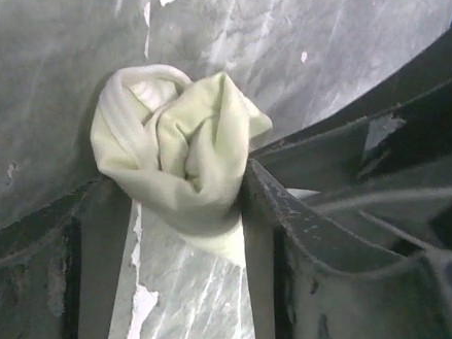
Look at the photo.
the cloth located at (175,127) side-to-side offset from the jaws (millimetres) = left 2
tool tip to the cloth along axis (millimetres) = 5
